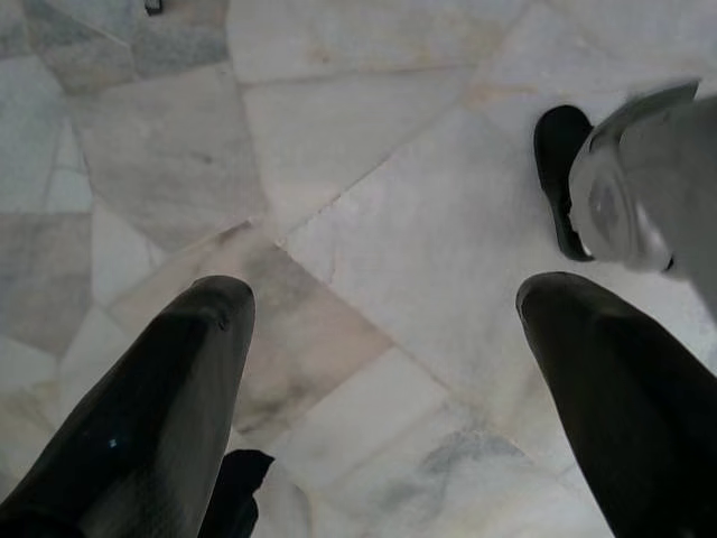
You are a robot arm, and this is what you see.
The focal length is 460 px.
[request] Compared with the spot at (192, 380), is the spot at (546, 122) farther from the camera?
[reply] yep
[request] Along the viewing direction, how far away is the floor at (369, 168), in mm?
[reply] about 625 mm
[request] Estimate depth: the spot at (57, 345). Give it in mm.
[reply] about 843 mm
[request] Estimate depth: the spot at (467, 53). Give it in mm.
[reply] about 573 mm
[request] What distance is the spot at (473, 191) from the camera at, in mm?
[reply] about 599 mm
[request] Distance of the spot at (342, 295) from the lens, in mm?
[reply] about 665 mm
